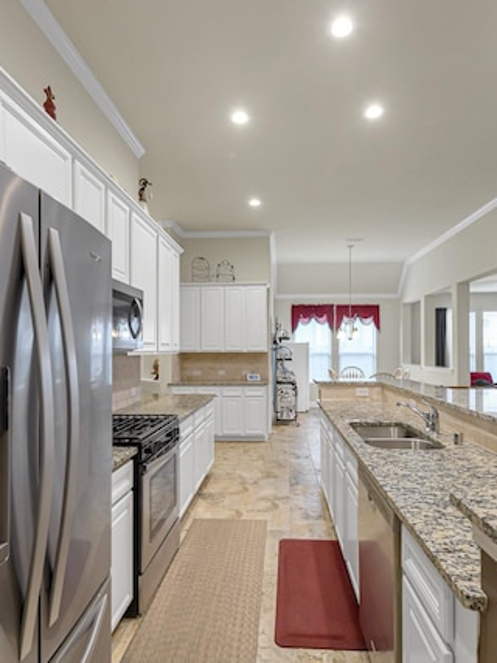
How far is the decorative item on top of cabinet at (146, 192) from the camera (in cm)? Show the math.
Opposite edges: (147, 178), (141, 207)
Actual span ≈ 25.2 cm
Span in the image = √((147 - 141)² + (207 - 178)²) = 30 px
Focal length ≈ 430 px
Depth = focal length · actual span / span in the image = 430 · 25.2 / 30 = 361.2 cm
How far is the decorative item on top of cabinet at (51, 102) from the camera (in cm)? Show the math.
Opposite edges: (49, 84), (51, 118)
Actual span ≈ 17.5 cm
Span in the image = √((51 - 49)² + (118 - 84)²) = 34 px
Depth = focal length · actual span / span in the image = 430 · 17.5 / 34 = 221.3 cm
